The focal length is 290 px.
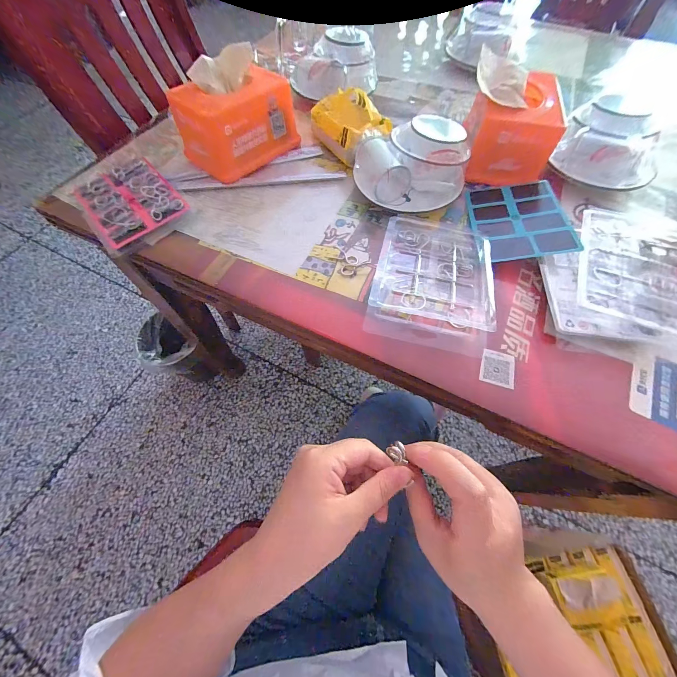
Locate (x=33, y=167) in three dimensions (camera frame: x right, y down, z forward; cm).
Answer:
(-178.5, -100.1, 168.7)

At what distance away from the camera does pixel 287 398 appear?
3.395 ft

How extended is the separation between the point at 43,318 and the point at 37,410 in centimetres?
40.2

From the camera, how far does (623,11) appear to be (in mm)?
1239

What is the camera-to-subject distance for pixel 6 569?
2.573 feet

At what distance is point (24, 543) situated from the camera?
32.09 inches

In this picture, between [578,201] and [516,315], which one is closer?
[516,315]

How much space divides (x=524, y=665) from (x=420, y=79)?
0.832 m

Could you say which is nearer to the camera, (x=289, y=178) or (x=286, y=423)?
(x=289, y=178)

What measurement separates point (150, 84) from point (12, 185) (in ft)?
5.877

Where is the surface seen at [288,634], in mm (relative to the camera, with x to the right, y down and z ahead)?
(-55, 326, 317)

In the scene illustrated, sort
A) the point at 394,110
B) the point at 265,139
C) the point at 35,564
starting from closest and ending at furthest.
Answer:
the point at 265,139, the point at 394,110, the point at 35,564

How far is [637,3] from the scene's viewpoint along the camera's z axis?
1.209m

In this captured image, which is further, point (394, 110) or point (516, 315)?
point (394, 110)

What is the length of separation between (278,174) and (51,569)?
1.186 metres

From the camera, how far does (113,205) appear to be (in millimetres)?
402

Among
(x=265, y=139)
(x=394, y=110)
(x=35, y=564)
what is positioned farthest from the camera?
(x=35, y=564)

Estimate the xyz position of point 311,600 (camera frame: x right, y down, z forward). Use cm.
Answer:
(-3.2, 30.8, 33.9)

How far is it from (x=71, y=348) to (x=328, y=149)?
4.086 feet

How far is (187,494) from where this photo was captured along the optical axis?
0.892 m

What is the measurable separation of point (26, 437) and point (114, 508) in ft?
1.316

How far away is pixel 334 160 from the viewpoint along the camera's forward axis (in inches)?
18.15

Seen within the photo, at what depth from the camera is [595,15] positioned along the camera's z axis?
124.5 cm
